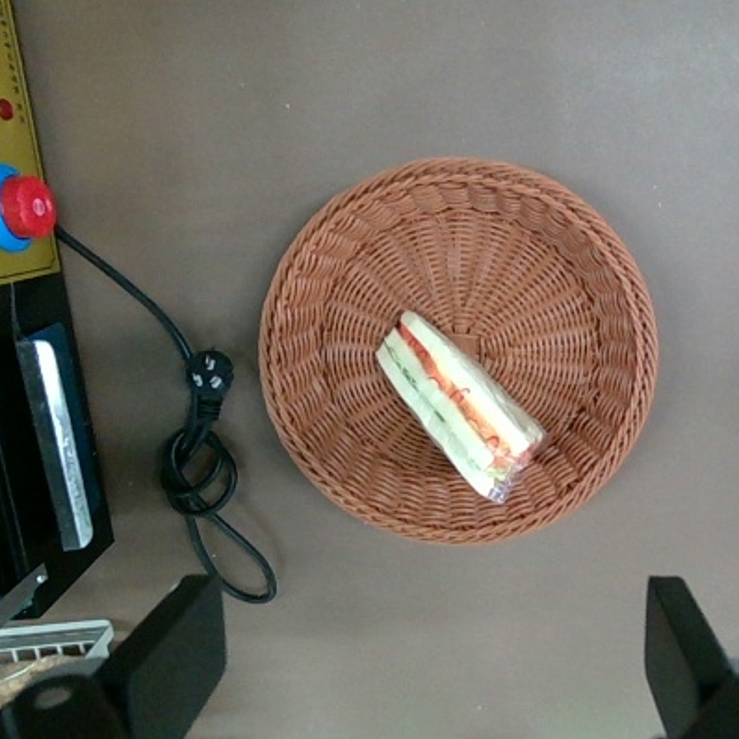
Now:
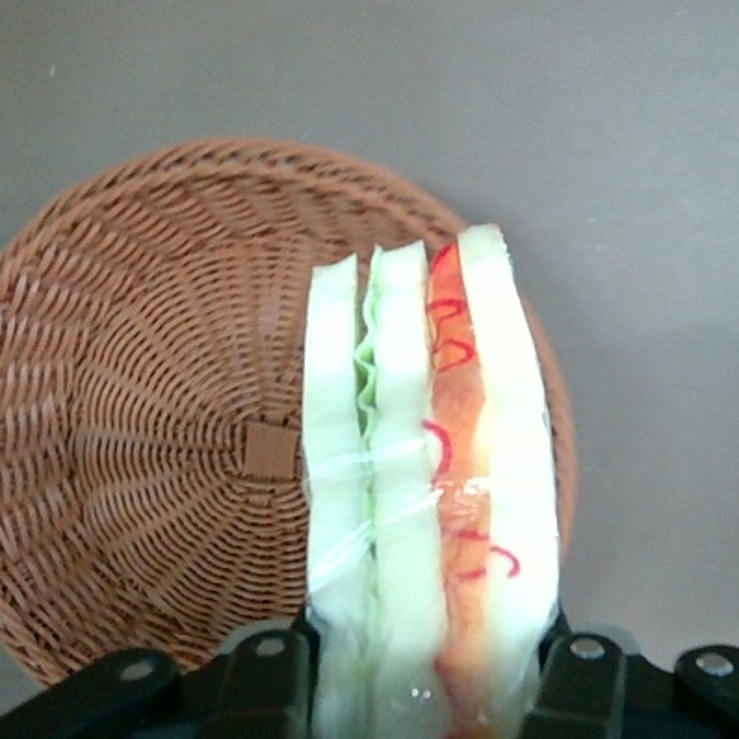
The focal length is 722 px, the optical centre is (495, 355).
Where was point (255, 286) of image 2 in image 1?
[443, 246]
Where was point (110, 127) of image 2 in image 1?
[331, 142]
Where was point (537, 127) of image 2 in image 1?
[618, 127]
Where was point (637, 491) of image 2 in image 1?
[686, 359]
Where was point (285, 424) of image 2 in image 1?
[468, 332]
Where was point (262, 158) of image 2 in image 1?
[461, 170]
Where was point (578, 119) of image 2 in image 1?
[644, 121]
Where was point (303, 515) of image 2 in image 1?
hidden
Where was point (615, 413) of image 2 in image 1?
[671, 311]
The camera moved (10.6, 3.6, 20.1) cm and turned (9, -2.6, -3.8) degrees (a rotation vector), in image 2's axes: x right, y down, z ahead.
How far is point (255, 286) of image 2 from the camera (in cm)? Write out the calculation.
In image 1: (443, 246)
Lens distortion: small
Corrected for the turn = (443, 246) rotated by (-9, 2.6, 3.8) degrees = (480, 358)
Shift in x = 480 - 255 = 225 px
Pixels from centre = 480 - 495 = -15 px
Depth = (focal length × move right - pixels from centre × move ahead) / shift = (722 × 10.6 - (-15) × 20.1) / 225 = (7653.2 - (-301.5)) / 225 = 7954.7 / 225 = 35.4 cm
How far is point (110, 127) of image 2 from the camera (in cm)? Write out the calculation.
In image 1: (331, 142)
Lens distortion: small
Corrected for the turn = (331, 142) rotated by (-9, 2.6, 3.8) degrees = (380, 253)
Shift in x = 380 - 110 = 270 px
Pixels from centre = 380 - 495 = -115 px
Depth = (focal length × move right - pixels from centre × move ahead) / shift = (722 × 10.6 - (-115) × 20.1) / 270 = (7653.2 - (-2311.5)) / 270 = 9964.7 / 270 = 36.9 cm
